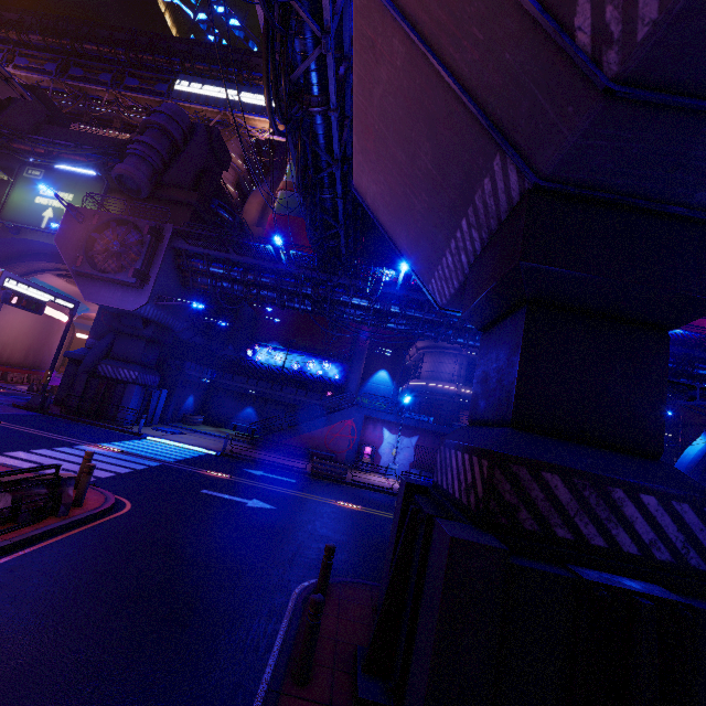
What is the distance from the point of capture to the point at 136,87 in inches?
1928

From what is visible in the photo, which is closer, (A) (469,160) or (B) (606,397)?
(B) (606,397)

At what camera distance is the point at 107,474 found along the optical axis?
12734 mm

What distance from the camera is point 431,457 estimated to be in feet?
88.9

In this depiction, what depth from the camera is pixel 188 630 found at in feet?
18.7

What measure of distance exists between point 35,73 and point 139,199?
140ft

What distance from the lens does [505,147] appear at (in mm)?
5027

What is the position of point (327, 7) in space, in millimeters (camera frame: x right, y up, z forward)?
(-689, 9192, 9383)

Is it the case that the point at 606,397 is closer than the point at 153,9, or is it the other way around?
the point at 606,397

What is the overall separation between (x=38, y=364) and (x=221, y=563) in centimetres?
4671

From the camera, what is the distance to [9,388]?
29719 millimetres

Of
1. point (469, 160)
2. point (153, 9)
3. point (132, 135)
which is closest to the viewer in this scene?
point (469, 160)

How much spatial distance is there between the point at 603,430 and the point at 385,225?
808 centimetres

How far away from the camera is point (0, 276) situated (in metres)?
18.6

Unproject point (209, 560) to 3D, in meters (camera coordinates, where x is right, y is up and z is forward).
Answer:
(-3.31, -4.78, 8.12)

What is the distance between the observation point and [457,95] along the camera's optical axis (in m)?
5.38

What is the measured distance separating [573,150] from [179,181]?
109 ft

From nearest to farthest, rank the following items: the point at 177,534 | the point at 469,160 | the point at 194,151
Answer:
1. the point at 469,160
2. the point at 177,534
3. the point at 194,151

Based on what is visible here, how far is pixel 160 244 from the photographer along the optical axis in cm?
2294

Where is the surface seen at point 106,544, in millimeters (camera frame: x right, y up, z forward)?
(-5467, -4244, 7828)

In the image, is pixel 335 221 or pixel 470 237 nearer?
pixel 470 237

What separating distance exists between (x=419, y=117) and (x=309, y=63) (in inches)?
267

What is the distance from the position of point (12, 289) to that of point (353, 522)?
2203 centimetres
